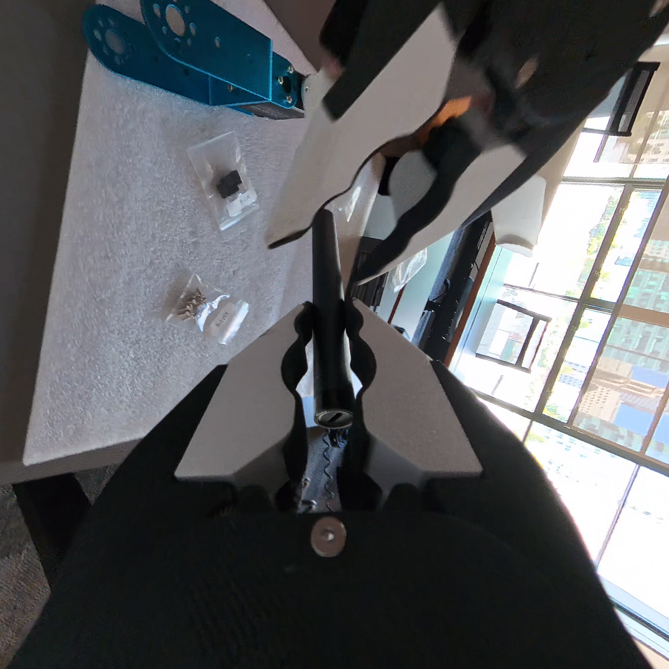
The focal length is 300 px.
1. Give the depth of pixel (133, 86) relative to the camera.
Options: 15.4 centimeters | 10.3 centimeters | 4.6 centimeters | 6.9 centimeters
15.4 centimeters
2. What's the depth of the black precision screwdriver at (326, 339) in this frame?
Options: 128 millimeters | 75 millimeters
128 millimeters
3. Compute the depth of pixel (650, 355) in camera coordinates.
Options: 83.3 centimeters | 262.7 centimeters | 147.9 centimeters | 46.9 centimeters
262.7 centimeters
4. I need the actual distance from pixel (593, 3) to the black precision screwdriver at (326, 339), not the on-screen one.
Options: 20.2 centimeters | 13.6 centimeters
13.6 centimeters
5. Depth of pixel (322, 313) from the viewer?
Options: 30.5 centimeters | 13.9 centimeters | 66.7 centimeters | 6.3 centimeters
13.9 centimeters
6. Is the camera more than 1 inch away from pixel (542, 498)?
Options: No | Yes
Yes
